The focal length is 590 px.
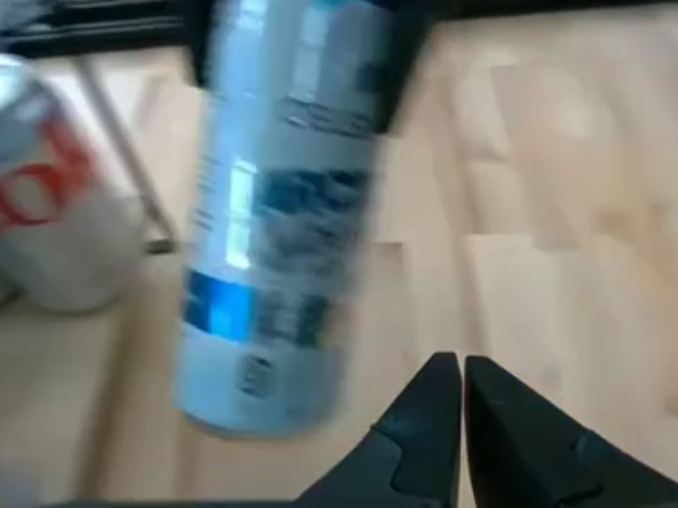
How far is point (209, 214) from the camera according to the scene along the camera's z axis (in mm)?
177

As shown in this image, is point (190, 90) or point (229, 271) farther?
point (190, 90)

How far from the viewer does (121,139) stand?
0.512 metres

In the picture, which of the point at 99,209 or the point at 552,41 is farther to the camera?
the point at 552,41

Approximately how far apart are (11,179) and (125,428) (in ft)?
0.489

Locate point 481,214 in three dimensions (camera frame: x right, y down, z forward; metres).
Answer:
(0.100, -0.027, 0.406)

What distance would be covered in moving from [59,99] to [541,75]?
1.251 feet

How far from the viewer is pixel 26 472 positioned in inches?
11.08

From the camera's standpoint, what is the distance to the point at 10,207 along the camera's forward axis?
27.3 centimetres

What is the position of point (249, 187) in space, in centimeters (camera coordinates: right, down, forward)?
(-2.4, -1.8, 16.9)

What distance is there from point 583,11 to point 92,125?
46.4 centimetres

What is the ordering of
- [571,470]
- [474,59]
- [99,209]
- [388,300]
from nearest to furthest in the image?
[571,470] → [99,209] → [388,300] → [474,59]

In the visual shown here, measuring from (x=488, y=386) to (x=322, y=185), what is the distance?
0.313 ft

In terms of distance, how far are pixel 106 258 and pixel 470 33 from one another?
1.312 feet

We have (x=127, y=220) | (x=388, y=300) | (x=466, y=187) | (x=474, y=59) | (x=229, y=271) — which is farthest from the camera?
(x=474, y=59)

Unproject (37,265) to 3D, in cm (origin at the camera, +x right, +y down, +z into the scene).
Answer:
(-14.4, 0.6, 30.3)

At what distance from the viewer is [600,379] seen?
31.5 centimetres

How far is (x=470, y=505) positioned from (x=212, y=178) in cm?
20.6

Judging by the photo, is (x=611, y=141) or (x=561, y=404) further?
(x=611, y=141)

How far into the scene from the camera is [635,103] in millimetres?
463

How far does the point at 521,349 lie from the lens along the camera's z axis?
1.097ft

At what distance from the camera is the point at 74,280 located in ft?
1.035

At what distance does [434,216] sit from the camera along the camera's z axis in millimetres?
411
